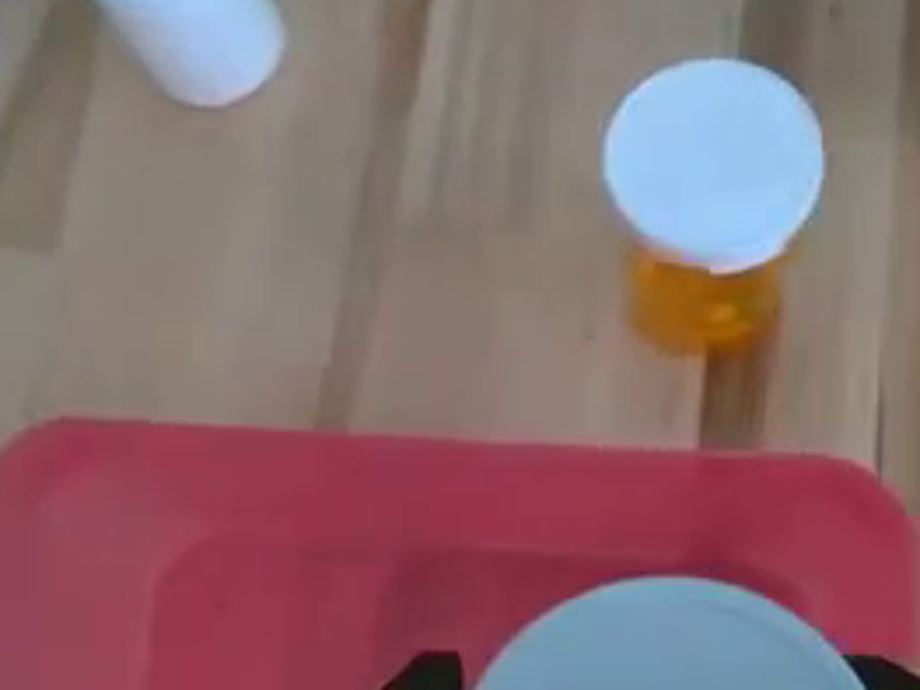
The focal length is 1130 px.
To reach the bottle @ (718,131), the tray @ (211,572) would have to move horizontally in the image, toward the right.
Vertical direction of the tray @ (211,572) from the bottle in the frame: down
